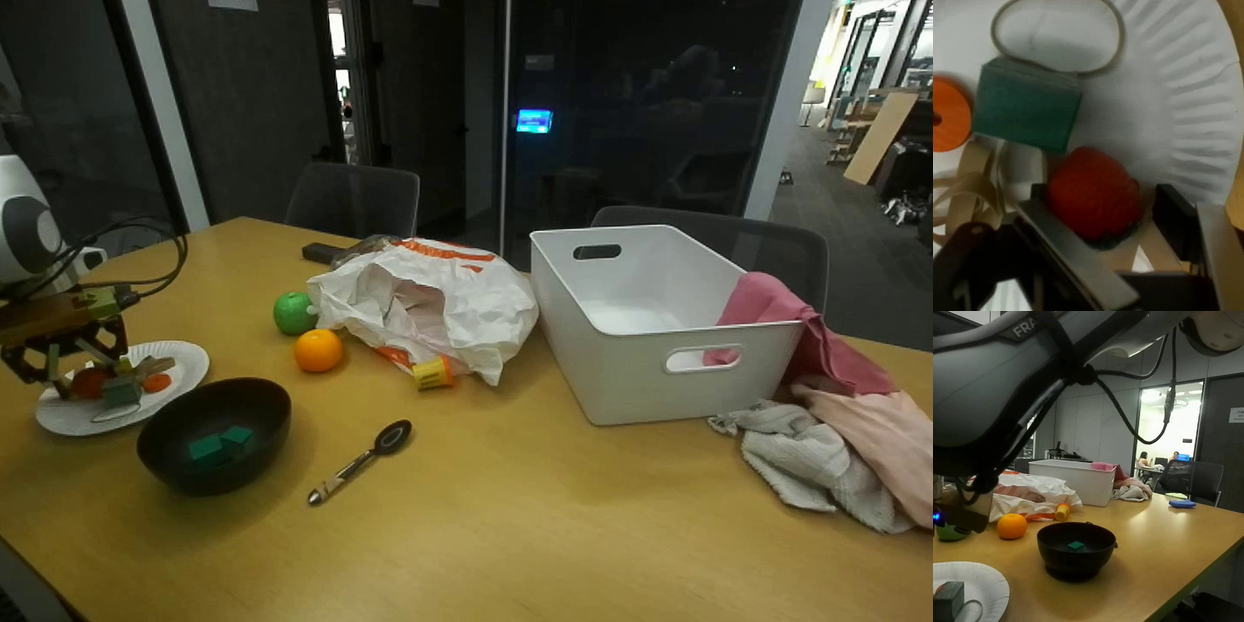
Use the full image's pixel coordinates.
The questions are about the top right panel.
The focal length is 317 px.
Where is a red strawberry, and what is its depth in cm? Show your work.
Location: (1090, 190)
Edges: (1059, 164), (1132, 230)
Size in the image = √((1132 − 1059)² + (230 − 164)²) = 98 px
Actual size ≈ 4.3 cm
Distance = focal length × actual size / size in the image = 317 × 4.3 / 98 = 13.9 cm
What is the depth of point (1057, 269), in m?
0.09
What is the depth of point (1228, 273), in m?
0.09
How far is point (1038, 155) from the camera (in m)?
0.17
